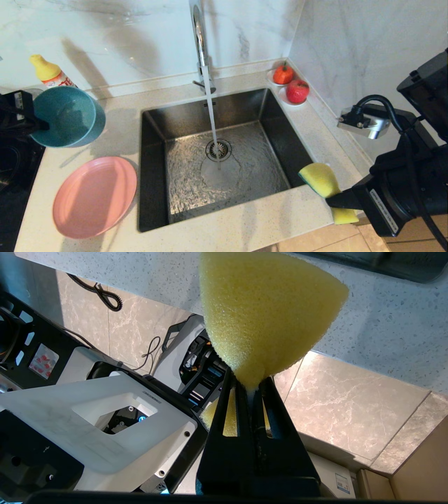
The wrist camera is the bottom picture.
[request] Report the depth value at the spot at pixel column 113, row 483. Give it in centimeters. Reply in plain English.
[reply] Looking through the camera, the spot at pixel column 113, row 483 is about 22.3 centimetres away.
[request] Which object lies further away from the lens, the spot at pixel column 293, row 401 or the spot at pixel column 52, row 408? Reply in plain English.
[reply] As for the spot at pixel column 293, row 401 and the spot at pixel column 52, row 408, the farther away is the spot at pixel column 293, row 401.
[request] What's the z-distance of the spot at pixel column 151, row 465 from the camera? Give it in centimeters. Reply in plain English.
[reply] The spot at pixel column 151, row 465 sits 34.9 centimetres from the camera.
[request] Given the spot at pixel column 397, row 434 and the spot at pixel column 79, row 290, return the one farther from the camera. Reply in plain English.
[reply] Looking at the spot at pixel column 397, row 434 and the spot at pixel column 79, row 290, the one further back is the spot at pixel column 79, row 290.
